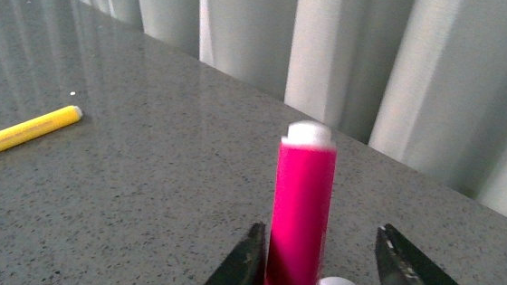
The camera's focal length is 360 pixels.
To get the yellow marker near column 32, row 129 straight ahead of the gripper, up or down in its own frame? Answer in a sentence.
To aim directly at the yellow marker near column 32, row 129, the end effector must shift, in its own frame, down.
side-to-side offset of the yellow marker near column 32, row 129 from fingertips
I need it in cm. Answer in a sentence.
The lateral shift required before the jaws line up with the yellow marker near column 32, row 129 is 23.8 centimetres left.
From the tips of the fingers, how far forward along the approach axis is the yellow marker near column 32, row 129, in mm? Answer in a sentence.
The fingertips would draw level with the yellow marker near column 32, row 129 after a forward move of 214 millimetres.
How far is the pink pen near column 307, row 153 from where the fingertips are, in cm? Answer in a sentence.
The Euclidean distance from the gripper fingertips to the pink pen near column 307, row 153 is 3.0 centimetres.
